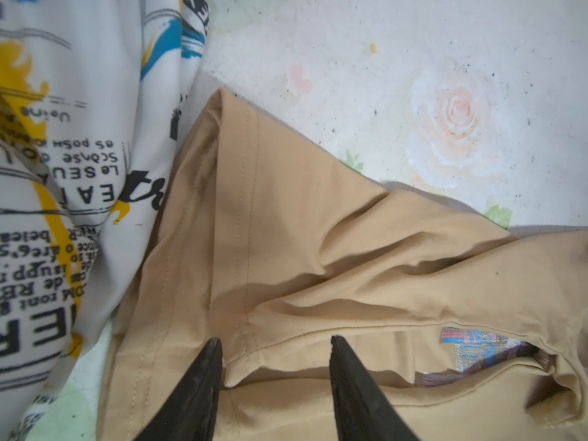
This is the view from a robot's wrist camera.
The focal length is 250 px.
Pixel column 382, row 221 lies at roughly 15.7 centimeters from the camera.
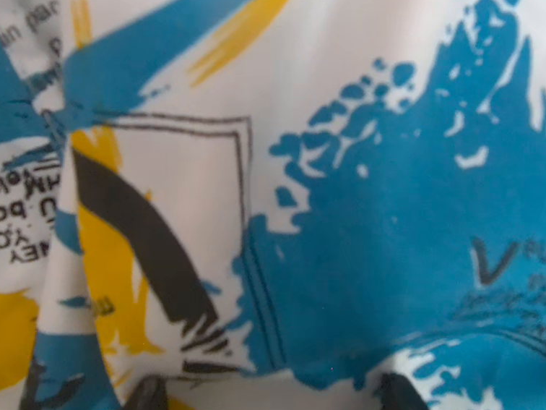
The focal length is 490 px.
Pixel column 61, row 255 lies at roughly 8.4 centimeters from the camera.
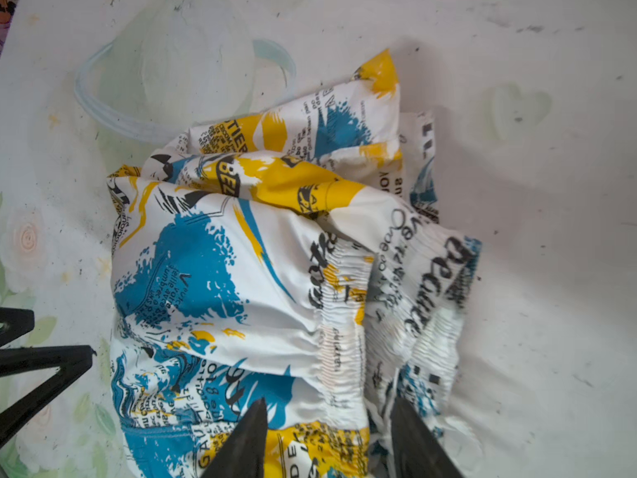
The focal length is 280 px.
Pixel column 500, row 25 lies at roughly 18.2 centimeters from the camera.
